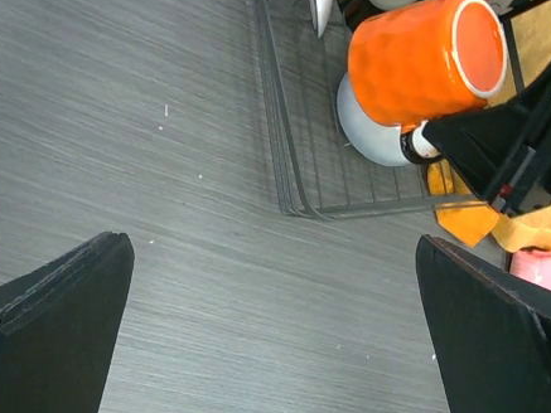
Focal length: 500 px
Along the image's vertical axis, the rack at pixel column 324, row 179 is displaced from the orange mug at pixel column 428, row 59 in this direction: down.
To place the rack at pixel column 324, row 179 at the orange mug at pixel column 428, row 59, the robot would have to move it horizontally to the right in the image.
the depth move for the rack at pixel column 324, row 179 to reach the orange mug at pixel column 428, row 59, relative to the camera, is closer
